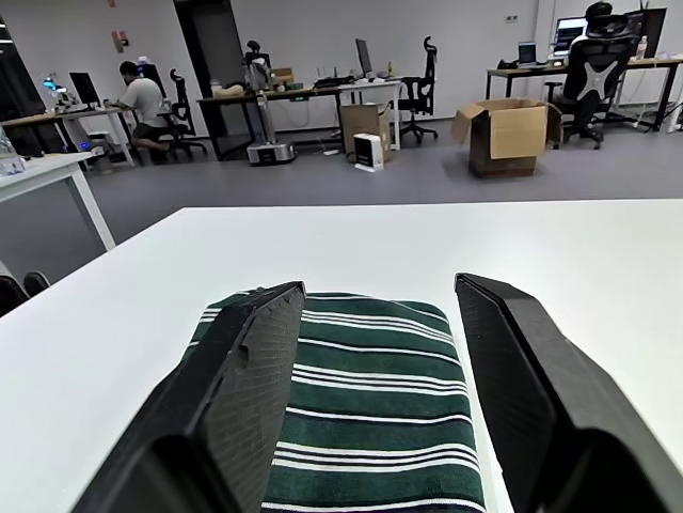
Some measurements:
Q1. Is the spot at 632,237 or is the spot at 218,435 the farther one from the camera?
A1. spot at 632,237

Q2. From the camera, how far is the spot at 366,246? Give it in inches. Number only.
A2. 16.4

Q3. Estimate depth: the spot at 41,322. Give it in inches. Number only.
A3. 13.4

